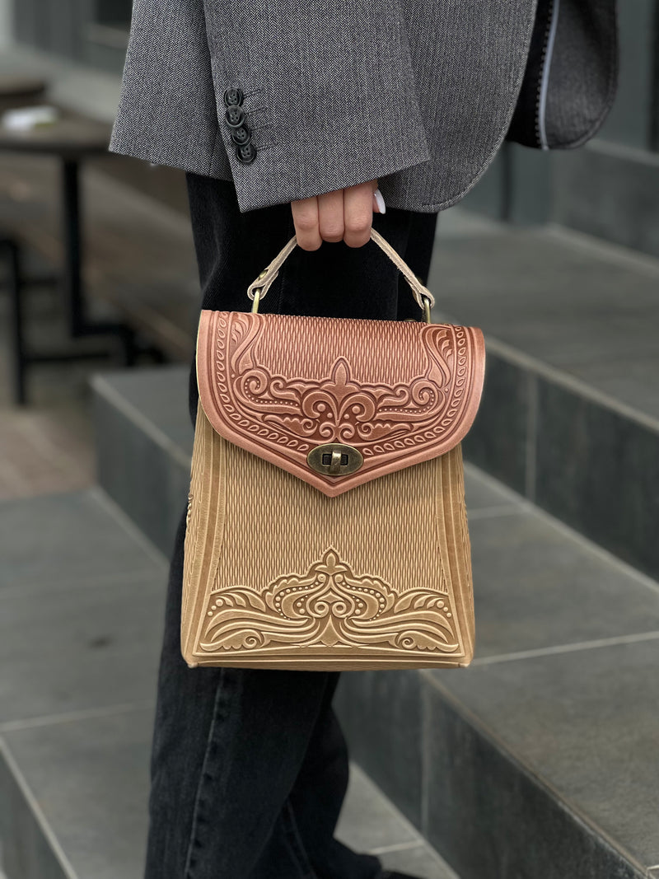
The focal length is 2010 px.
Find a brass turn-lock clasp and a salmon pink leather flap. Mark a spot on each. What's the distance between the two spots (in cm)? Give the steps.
Brass turn-lock clasp: at (334, 459), depth ≈ 141.8 cm
Salmon pink leather flap: at (339, 390), depth ≈ 141.9 cm
Difference across the image ≈ 4.9 cm
Depth difference = 141.9 - 141.8 = 0.1 cm
Straight-line distance = √(difference across the image² + depth difference²) = √(4.9² + 0.1²) = 4.9 cm
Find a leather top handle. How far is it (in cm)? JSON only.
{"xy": [377, 237], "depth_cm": 141.3}
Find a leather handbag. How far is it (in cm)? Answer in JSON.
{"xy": [329, 490], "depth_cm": 142.4}
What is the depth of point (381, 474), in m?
1.428
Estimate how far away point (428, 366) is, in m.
1.427
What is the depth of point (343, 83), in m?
1.375
